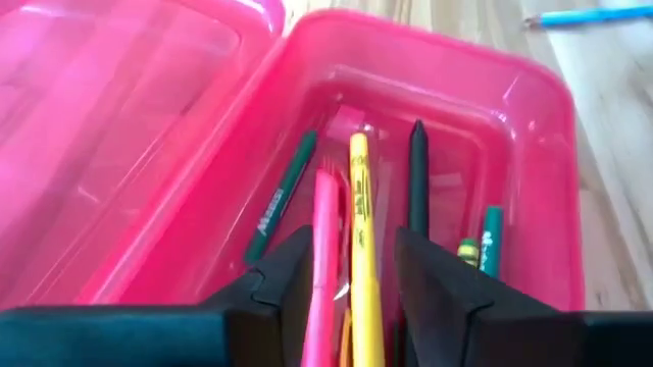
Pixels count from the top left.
Input: How far back from the lens is the yellow pen at [358, 194]?
[A] 13 in [B] 27 in [C] 6 in
Output: [C] 6 in
Input: Roughly how far is the black pen at [416, 178] from the yellow pen at [358, 194] in the actual scene?
[A] 1 in [B] 9 in [C] 2 in [D] 5 in
Output: [A] 1 in
Input: how far away is the green marker at [275, 204] from the camera in this shot
[A] 9 in [B] 6 in
Output: [B] 6 in
Input: Estimate how far from the lens the spot at pixel [34, 190] is.
[A] 6 in [B] 3 in [C] 11 in
Output: [A] 6 in
Input: What's the range from the camera to the black pen at [416, 178]?
[A] 6 in [B] 4 in
Output: [A] 6 in
Input: What distance is the pink pen at [324, 219] from the camera at?
[A] 6 in [B] 4 in [C] 2 in [D] 3 in
Output: [A] 6 in
Input: How far away does the spot at pixel [407, 37] sit from the point where this was shot?
[A] 7 in [B] 14 in
Output: [A] 7 in
